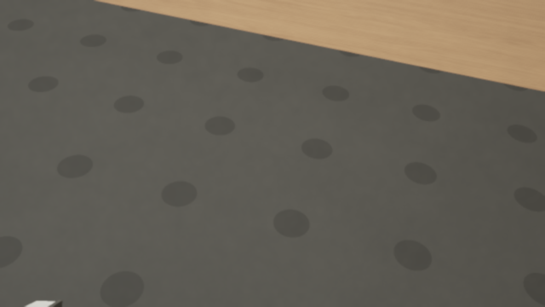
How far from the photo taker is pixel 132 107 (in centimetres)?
26.5

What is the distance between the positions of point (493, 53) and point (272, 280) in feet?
6.12

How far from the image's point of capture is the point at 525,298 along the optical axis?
193 millimetres

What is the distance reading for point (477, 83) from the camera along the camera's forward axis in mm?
306

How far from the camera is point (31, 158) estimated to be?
0.762 feet

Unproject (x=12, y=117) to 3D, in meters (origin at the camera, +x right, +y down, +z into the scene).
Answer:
(-0.129, -0.018, 0.253)

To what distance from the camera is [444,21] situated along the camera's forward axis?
1.99 m

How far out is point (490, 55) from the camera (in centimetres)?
181.9

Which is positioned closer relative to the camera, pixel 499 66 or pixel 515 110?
pixel 515 110

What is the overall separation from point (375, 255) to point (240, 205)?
0.06 m

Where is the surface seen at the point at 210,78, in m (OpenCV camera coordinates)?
(-0.035, -0.043, 0.291)

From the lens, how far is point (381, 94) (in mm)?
290

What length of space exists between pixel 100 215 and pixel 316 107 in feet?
0.41

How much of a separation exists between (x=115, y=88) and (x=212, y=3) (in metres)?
1.78

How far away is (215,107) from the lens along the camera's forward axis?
0.888 feet

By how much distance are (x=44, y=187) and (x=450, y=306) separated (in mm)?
172

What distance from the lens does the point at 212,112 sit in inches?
10.49

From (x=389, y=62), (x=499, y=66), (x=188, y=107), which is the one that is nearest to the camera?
(x=188, y=107)

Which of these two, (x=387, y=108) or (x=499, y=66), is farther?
(x=499, y=66)

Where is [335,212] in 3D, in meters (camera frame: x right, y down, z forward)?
(0.027, 0.026, 0.220)

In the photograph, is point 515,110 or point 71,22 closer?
point 515,110

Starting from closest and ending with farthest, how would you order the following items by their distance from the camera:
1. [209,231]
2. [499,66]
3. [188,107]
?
[209,231] < [188,107] < [499,66]

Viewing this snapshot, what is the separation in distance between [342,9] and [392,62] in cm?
177.9
